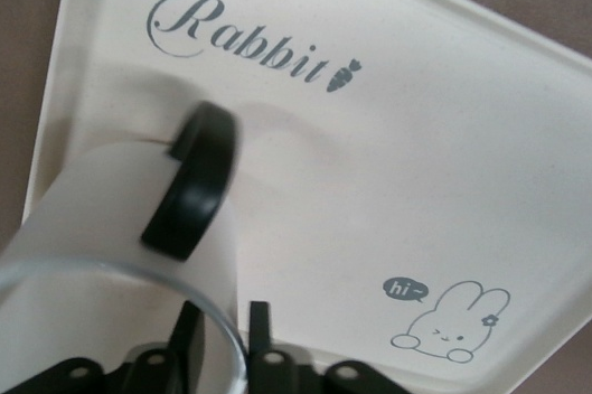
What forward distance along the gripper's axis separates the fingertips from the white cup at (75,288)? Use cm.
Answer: 2.2 cm.
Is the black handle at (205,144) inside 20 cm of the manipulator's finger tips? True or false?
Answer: True.
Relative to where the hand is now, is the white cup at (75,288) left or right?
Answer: Left.
